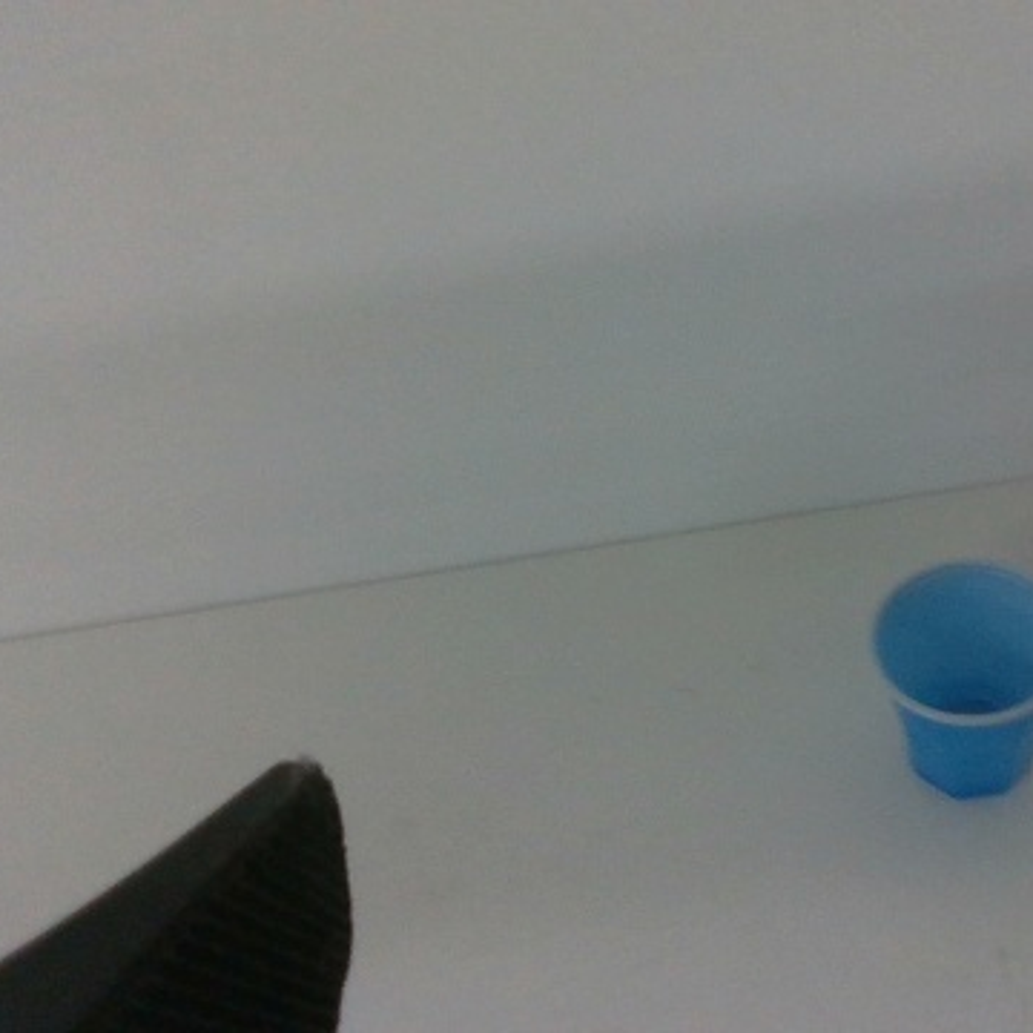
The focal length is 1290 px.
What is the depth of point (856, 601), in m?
0.578
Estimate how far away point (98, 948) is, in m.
0.084
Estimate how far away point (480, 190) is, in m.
0.475
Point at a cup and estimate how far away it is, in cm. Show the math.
Location: (971, 632)
Edges: (947, 566), (1016, 782)
Span in the image = sqrt((1016 - 947)^2 + (782 - 566)^2) = 227 px
True span ≈ 8.8 cm
Distance = focal length * true span / span in the image = 1290 * 8.8 / 227 = 50.0 cm
